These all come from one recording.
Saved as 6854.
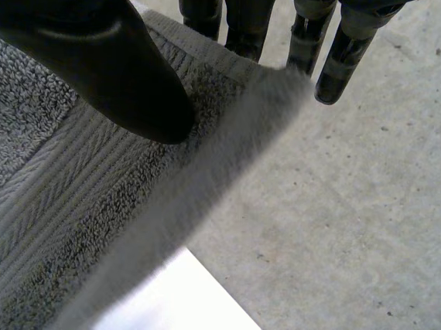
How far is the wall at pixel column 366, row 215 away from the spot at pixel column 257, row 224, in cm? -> 20.4 cm
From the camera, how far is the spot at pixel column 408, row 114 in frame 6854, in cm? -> 55.0 cm
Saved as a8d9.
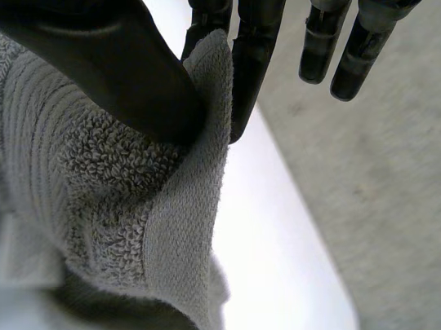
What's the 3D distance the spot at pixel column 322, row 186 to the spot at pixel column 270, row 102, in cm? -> 20.7 cm
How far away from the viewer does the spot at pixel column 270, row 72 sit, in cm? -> 68.1 cm
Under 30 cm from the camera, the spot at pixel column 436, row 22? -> No
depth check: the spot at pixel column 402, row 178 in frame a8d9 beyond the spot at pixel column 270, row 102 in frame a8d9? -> No
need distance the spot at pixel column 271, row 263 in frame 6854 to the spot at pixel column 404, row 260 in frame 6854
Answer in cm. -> 24.1 cm
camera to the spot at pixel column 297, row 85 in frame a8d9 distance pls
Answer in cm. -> 65.8 cm
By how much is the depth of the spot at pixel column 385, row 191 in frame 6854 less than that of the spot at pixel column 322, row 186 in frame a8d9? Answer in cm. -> 9.2 cm
